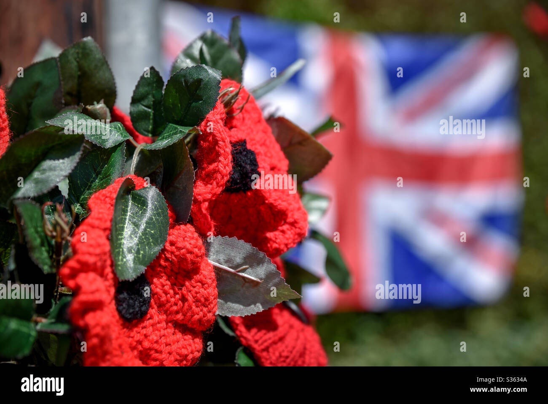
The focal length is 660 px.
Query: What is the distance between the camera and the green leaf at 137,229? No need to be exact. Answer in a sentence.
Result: Its depth is about 318 millimeters.
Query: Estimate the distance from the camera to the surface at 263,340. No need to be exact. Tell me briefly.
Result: Somewhere near 386 millimeters.
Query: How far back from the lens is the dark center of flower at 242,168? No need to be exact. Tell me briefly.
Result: Somewhere near 358 millimeters.
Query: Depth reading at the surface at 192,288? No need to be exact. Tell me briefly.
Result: Maybe 332 millimeters.
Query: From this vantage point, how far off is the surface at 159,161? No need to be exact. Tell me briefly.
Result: 352 millimeters.
